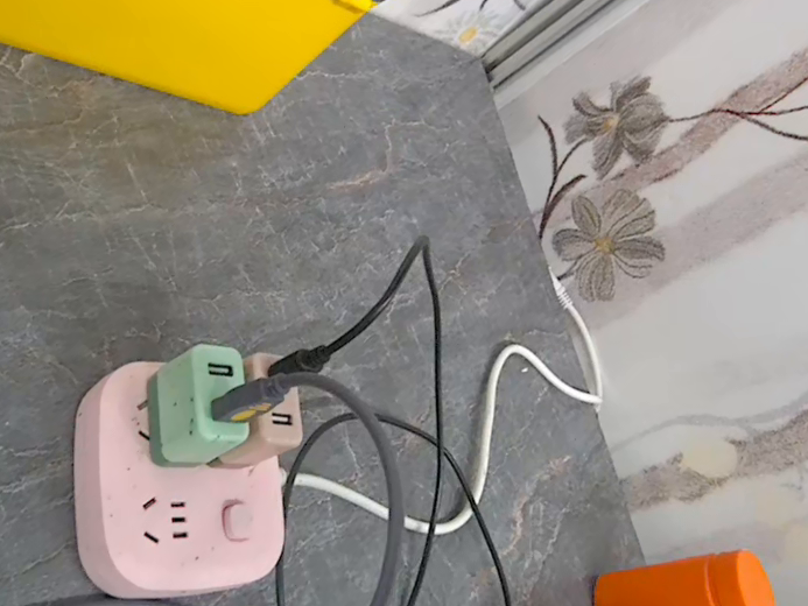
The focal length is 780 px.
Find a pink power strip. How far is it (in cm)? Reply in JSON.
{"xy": [180, 531], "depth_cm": 35.0}
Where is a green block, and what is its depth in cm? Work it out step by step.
Position in the image: (203, 372)
Edges: (192, 347), (201, 464)
Size in pixels = sqrt((201 - 192)^2 + (464 - 347)^2) = 117 px
Actual size: about 4.7 cm
Distance = focal length * actual size / size in pixels = 780 * 4.7 / 117 = 31.3 cm
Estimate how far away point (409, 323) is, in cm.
57.0
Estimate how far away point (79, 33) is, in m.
0.42
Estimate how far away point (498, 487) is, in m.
0.57
